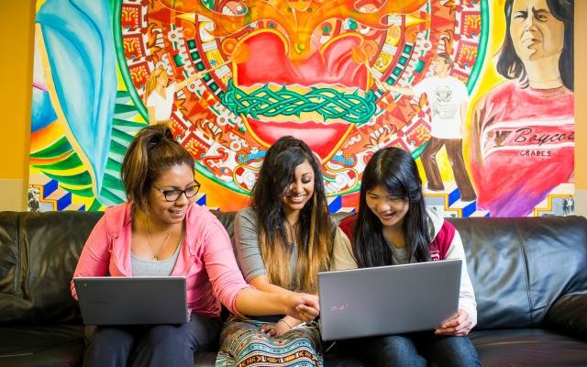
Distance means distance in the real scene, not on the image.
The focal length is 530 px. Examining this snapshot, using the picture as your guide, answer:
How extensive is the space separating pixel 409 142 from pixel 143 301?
143 cm

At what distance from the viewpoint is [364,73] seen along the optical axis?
7.77ft

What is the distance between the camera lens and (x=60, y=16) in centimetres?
229

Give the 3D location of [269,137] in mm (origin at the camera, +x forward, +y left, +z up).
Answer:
(2348, 108, 205)

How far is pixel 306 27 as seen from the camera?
2.35m

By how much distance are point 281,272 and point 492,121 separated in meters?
1.28

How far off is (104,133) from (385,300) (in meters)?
1.49

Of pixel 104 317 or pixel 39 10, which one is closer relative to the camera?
pixel 104 317

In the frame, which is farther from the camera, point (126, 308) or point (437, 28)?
point (437, 28)

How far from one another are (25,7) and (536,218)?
2360 mm

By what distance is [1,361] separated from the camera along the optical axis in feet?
4.86

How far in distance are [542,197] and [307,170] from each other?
1253 mm

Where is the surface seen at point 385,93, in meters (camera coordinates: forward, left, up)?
(2.37, -0.41, 0.40)

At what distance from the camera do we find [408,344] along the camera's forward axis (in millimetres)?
1479

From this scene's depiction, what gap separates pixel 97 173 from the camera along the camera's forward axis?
230cm

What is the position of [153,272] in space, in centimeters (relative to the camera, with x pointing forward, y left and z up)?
(166, 44, -28)

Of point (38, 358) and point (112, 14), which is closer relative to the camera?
point (38, 358)

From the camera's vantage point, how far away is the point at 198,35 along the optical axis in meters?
2.33

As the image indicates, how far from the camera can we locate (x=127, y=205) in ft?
5.67

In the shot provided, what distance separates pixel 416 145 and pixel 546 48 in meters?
0.74

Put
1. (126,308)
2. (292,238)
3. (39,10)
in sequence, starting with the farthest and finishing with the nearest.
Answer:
(39,10), (292,238), (126,308)

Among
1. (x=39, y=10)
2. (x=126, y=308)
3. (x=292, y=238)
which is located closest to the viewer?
(x=126, y=308)

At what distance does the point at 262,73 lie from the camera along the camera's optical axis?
2.34 meters
